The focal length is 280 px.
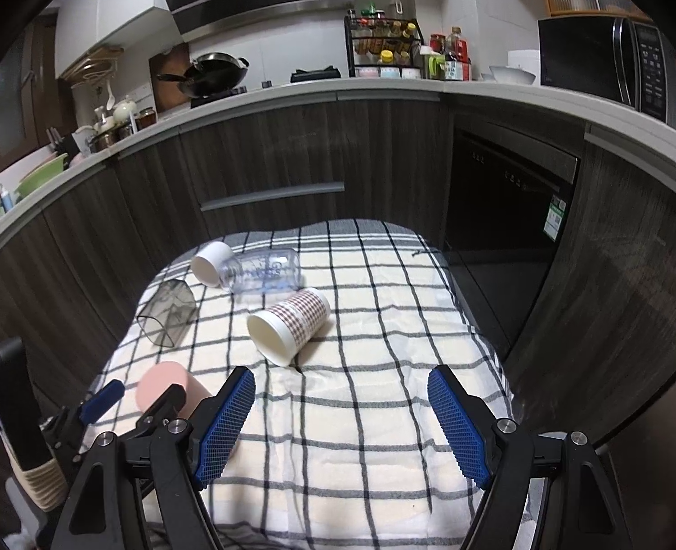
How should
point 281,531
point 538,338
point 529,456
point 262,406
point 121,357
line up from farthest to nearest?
point 538,338
point 121,357
point 262,406
point 281,531
point 529,456

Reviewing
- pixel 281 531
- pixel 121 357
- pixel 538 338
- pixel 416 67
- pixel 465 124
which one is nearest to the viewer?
pixel 281 531

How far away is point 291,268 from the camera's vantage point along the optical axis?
41.2 cm

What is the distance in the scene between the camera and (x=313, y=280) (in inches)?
18.19

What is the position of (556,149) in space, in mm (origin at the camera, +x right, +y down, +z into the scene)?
(409, -249, 362)

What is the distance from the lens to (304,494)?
0.198m

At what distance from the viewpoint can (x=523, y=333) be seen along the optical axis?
0.559 m

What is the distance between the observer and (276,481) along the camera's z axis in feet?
0.684

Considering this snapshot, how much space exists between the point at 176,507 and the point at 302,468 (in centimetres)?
22.3

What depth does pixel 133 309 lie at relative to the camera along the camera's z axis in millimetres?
1009

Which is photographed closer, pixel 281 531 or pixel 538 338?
pixel 281 531

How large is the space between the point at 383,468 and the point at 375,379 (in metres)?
0.107

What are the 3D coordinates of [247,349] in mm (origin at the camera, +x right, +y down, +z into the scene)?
(-124, 99, 353)

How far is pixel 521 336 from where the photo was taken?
56.9 cm

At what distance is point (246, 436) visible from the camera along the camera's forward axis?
25.0 cm

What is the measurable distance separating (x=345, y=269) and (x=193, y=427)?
414mm

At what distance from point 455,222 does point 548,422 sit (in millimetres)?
758

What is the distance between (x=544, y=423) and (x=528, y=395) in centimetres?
9.3

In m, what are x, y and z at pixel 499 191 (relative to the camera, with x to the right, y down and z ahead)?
(0.425, -0.229, 0.625)

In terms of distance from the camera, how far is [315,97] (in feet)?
2.635

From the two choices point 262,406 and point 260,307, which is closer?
point 262,406

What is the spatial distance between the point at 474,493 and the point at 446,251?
40.72 inches

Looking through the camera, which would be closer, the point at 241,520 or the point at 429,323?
the point at 241,520
